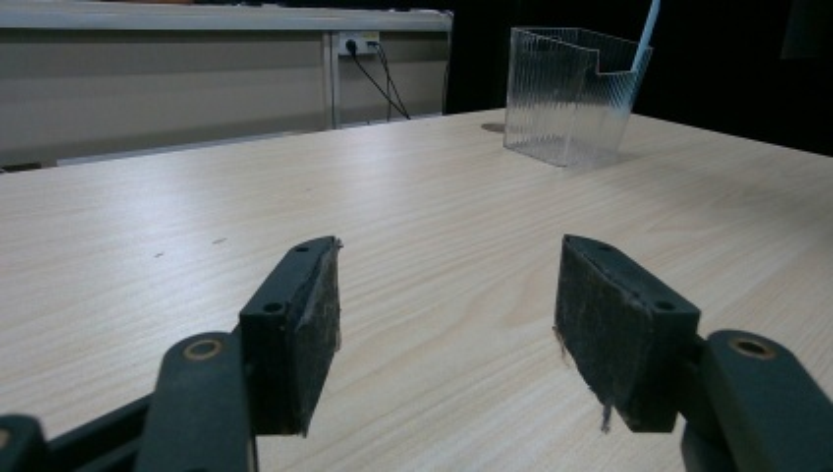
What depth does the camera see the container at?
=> About 368 millimeters from the camera.
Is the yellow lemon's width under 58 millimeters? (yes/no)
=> I can't see the yellow lemon here.
